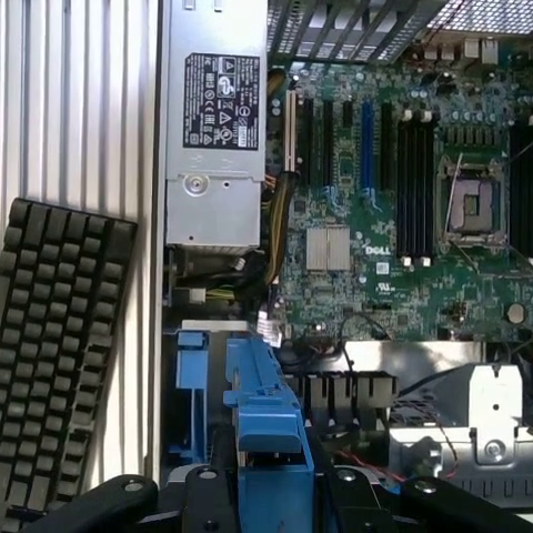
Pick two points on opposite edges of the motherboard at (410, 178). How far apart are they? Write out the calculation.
Actual size ≈ 28.9 cm
Edge pixels: (410, 64), (410, 340)
Apparent size = 340 - 64 = 276 px
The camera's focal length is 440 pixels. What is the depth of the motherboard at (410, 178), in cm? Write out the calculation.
Distance = focal length * actual size / apparent size = 440 * 28.9 / 276 = 46.1 cm
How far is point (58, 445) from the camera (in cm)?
41.4
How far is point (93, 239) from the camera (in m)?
0.418
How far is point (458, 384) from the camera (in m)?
0.392
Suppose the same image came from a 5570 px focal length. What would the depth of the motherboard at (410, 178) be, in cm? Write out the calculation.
Distance = focal length * actual size / apparent size = 5570 * 28.9 / 276 = 583.2 cm
